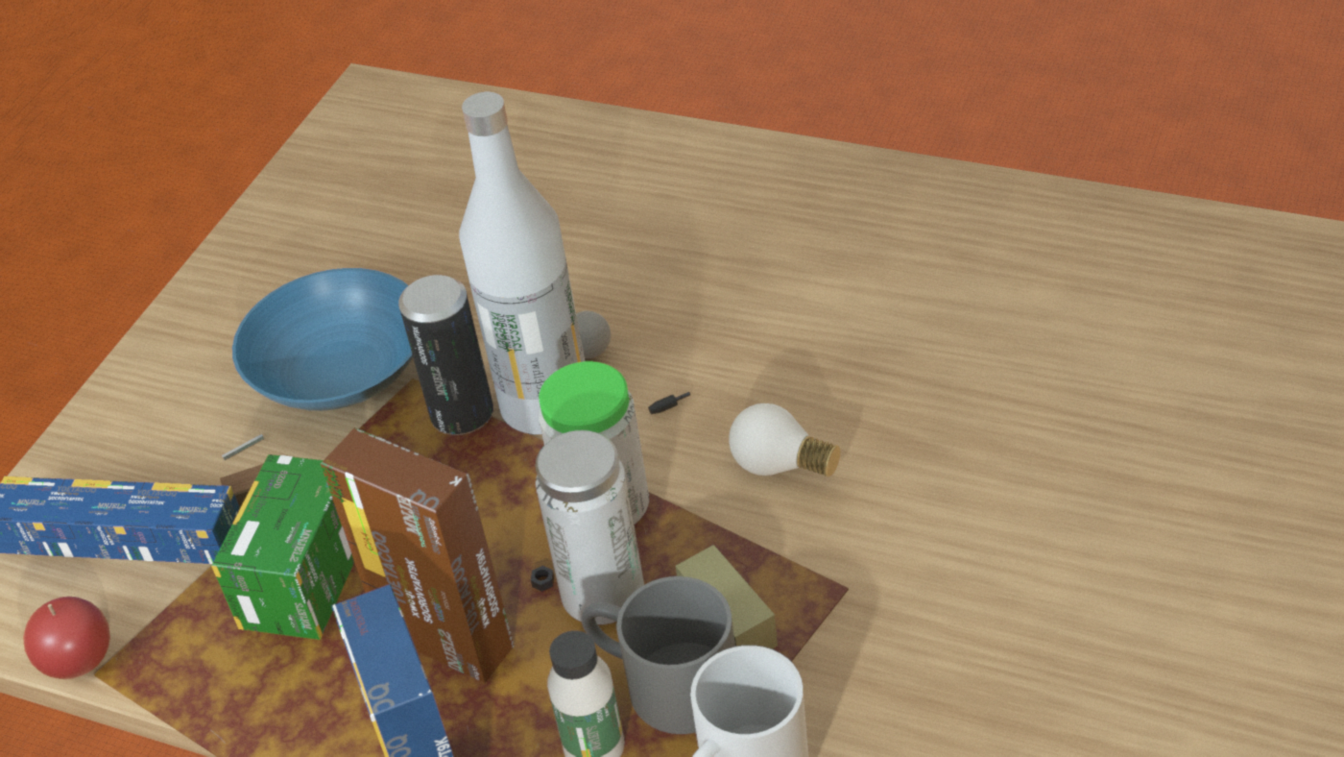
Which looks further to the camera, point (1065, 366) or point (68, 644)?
point (1065, 366)

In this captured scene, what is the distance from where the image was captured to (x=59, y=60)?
3528 millimetres

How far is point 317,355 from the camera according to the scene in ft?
5.172

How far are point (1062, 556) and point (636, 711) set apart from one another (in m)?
0.334

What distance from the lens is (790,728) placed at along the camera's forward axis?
3.838ft

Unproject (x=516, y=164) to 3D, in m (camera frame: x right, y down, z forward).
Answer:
(-0.114, -0.156, 1.340)

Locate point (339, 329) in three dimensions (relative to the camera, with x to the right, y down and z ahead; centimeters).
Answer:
(-28.8, -4.3, 159.4)

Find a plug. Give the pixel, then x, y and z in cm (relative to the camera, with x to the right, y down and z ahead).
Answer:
(666,403), at (-0.4, 2.1, 149.0)

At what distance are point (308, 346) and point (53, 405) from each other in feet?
4.630

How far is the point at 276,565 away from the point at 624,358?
1.201 feet

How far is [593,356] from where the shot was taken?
1.537 m

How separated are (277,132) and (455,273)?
5.768 feet

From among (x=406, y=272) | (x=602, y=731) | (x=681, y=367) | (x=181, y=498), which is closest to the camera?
(x=602, y=731)

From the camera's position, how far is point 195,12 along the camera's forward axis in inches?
141.70

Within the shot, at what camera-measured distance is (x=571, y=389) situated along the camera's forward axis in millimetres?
1341

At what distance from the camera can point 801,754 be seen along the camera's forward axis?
1.203 metres

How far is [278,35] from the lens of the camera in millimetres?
3514

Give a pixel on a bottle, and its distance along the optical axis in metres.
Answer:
(584, 698), 1.202 metres

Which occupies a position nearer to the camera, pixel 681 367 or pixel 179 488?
pixel 179 488
